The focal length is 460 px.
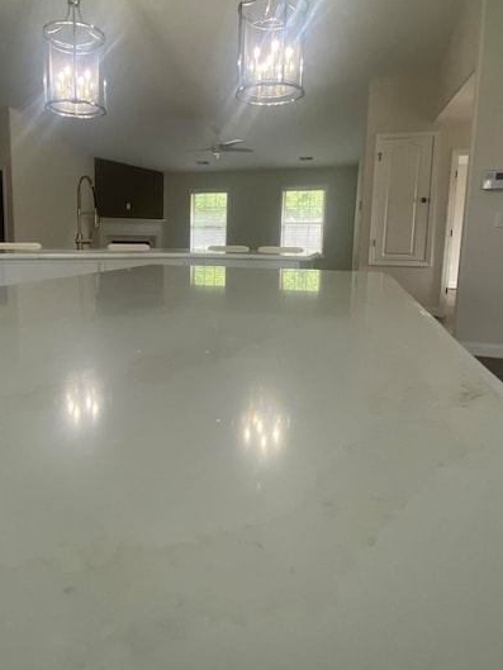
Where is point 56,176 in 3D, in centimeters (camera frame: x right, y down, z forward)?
(-267, -216, 575)

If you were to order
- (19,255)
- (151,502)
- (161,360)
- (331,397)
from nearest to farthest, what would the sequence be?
(151,502)
(331,397)
(161,360)
(19,255)

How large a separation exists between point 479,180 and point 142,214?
242 inches

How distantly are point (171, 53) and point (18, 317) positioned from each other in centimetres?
428

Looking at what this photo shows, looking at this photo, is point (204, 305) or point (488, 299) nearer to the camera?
point (204, 305)

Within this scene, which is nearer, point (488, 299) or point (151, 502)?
point (151, 502)

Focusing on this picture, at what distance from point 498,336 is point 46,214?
16.9ft

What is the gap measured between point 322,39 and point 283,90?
1.79 metres

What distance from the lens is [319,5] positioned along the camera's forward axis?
3373mm

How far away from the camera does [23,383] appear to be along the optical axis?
0.38 metres

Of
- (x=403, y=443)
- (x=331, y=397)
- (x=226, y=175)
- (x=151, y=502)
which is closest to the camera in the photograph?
(x=151, y=502)

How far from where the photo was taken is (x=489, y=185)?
10.5ft

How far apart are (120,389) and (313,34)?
432 cm

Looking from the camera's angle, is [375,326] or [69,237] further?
[69,237]

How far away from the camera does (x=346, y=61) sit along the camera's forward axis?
4171 mm

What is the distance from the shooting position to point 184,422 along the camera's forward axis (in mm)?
325

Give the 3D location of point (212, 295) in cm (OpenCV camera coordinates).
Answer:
(-9, -8, 93)

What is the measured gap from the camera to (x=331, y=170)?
8502 mm

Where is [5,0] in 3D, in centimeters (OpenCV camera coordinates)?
(-185, -252, 300)

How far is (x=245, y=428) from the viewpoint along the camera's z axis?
0.32 metres

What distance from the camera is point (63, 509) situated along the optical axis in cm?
22

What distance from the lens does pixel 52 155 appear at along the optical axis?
563 cm

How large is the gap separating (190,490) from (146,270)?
1.33 meters
